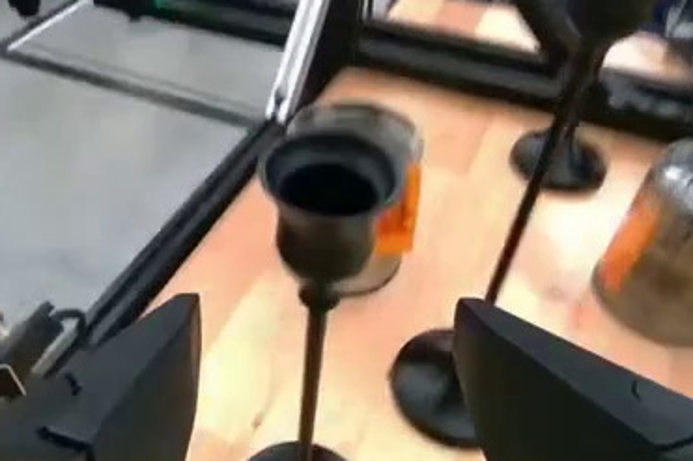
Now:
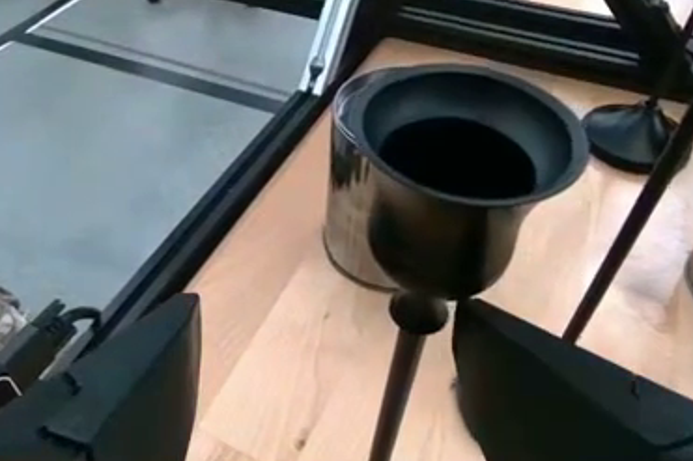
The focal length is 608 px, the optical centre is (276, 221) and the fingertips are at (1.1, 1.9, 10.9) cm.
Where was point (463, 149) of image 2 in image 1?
[337, 184]
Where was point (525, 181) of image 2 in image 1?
[368, 203]
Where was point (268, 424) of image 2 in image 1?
[228, 407]
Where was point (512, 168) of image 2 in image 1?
[364, 195]
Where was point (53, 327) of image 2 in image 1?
[44, 326]
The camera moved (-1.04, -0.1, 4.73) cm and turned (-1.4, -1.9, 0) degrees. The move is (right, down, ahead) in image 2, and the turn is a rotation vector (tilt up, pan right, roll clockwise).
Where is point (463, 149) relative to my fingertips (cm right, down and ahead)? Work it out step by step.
In image 1: (337, 184)
Lens distortion: small
With the camera's turn undone = (337, 184) rotated by (1.4, 1.9, 0) degrees = (358, 169)
Shift in x = 358 - 463 = -105 px
Pixels from centre = 358 - 276 = 82 px
Depth = (focal length × move right - pixels from centre × move ahead) / shift = (608 × (-1.04) - 82 × 4.73) / (-105) = (-632.32 - 387.86) / (-105) = -1020.18 / (-105) = 9.7 cm
Right of the camera = (x - centre x) × depth / focal length = (463 - 276) × 9.7 / 608 = 3.0 cm
Down from the camera = (y - centre y) × depth / focal length = (149 - 221) × 9.7 / 608 = -1.1 cm
Offset = (right, down, depth) - fingertips = (3.0, -1.1, 9.7) - (1.1, 1.9, 10.9) = (1.9, -3.0, -1.2) cm
Between the fingers? no
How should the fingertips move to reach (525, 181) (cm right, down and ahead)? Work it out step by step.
In image 1: (368, 203)
Lens distortion: small
With the camera's turn undone = (368, 203) rotated by (1.4, 1.9, 0) degrees = (389, 188)
Shift in x = 389 - 525 = -136 px
Pixels from centre = 389 - 276 = 113 px
Depth = (focal length × move right - pixels from centre × move ahead) / shift = (608 × (-1.04) - 113 × 4.73) / (-136) = (-632.32 - 534.49) / (-136) = -1166.81 / (-136) = 8.6 cm
Right of the camera = (x - centre x) × depth / focal length = (525 - 276) × 8.6 / 608 = 3.5 cm
Down from the camera = (y - centre y) × depth / focal length = (181 - 221) × 8.6 / 608 = -0.6 cm
Offset = (right, down, depth) - fingertips = (3.5, -0.6, 8.6) - (1.1, 1.9, 10.9) = (2.4, -2.5, -2.3) cm
Between the fingers? no
